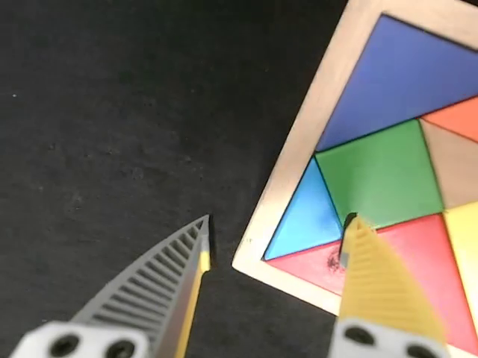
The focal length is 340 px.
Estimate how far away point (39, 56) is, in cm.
13.6
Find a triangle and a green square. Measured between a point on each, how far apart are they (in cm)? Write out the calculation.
Triangle: at (453, 153), depth ≈ 11.7 cm
Green square: at (379, 175), depth ≈ 12.5 cm
Difference across the image ≈ 2.4 cm
Depth difference = 12.5 − 11.7 = 0.8 cm
Total distance = √(difference across the image² + depth difference²) = √(2.4² + 0.8²) = 2.5 cm
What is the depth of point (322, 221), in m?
0.135
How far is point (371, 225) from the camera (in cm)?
13.2
